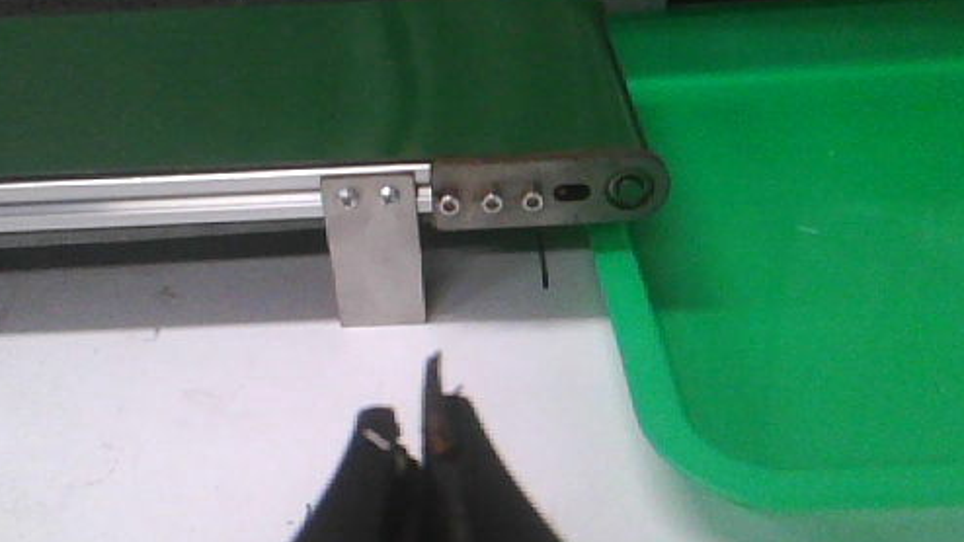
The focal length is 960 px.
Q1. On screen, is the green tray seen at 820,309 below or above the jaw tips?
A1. The green tray seen at 820,309 appears above the jaw tips in the image.

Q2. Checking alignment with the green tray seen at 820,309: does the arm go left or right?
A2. Right, no doubt.

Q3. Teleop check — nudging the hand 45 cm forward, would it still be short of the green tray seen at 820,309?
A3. No.

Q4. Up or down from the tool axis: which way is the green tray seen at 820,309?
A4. Move down.

